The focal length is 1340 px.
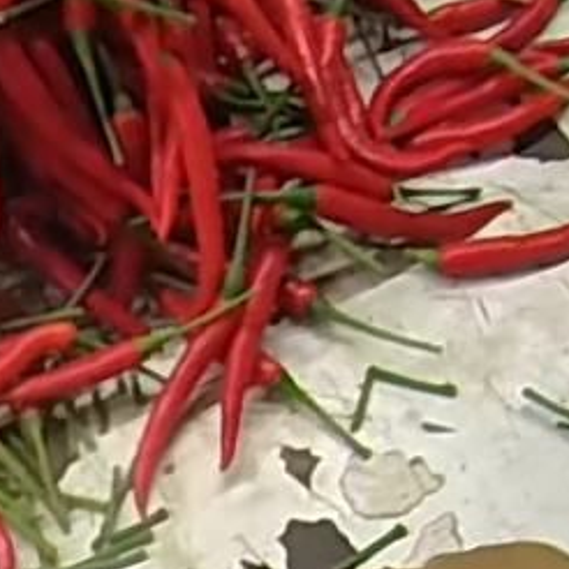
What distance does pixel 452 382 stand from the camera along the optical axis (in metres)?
0.479

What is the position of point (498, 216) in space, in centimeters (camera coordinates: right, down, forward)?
(8.4, -2.7, 52.4)

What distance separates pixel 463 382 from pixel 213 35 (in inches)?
6.71

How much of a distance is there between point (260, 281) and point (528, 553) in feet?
0.562

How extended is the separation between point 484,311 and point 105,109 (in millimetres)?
155

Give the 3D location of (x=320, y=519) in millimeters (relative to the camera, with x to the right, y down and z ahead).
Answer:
(12, 80, 452)

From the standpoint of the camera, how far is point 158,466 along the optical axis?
46.2cm

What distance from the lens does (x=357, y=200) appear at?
1.625 feet

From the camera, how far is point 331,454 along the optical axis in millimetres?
465

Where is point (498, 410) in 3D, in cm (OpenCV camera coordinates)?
(7.7, 4.5, 47.4)

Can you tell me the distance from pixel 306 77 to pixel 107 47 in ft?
0.242

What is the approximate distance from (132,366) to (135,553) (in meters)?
0.064

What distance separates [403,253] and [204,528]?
0.130 metres

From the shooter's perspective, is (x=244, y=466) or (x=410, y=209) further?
(x=410, y=209)

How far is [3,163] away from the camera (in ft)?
1.585

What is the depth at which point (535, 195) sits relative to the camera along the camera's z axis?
1.745 feet

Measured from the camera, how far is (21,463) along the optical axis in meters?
0.458

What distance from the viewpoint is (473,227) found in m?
0.521

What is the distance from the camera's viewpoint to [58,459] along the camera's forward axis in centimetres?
46.6
